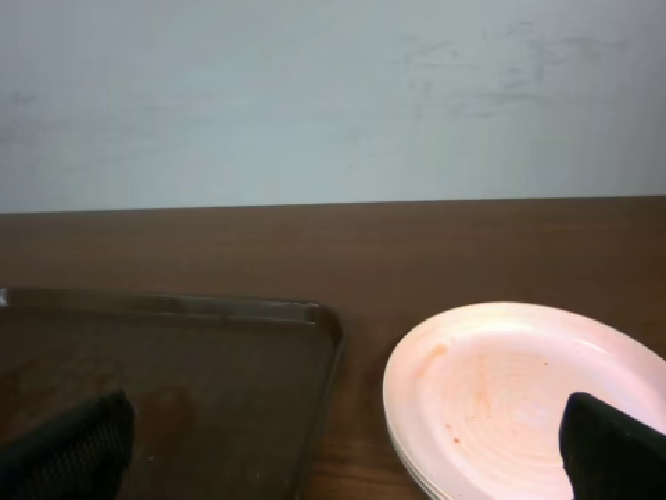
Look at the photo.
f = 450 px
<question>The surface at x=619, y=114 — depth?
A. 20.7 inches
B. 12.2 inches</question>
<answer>A</answer>
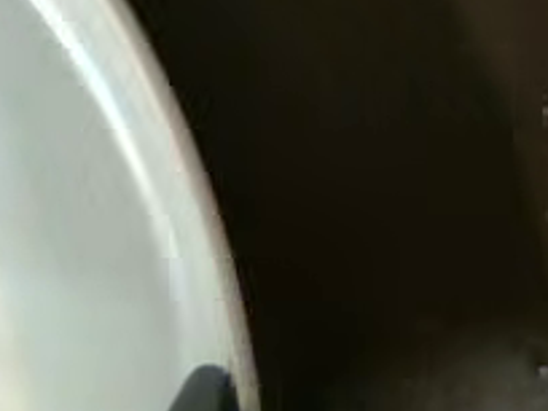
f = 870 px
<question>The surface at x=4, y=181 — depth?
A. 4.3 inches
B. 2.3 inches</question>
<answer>A</answer>
